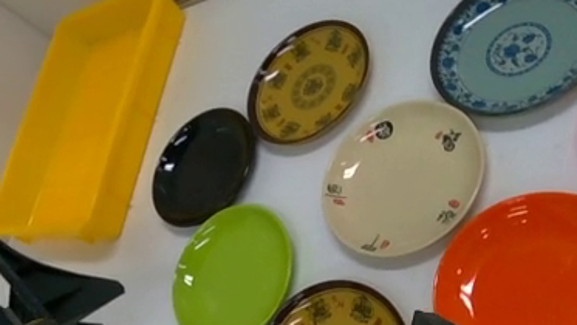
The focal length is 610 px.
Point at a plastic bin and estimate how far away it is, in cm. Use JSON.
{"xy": [73, 167], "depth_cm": 88.7}
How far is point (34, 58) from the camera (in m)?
1.029
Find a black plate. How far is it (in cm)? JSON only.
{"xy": [208, 160], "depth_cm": 71.1}
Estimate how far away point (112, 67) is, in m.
0.922
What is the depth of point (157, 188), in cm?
73.0
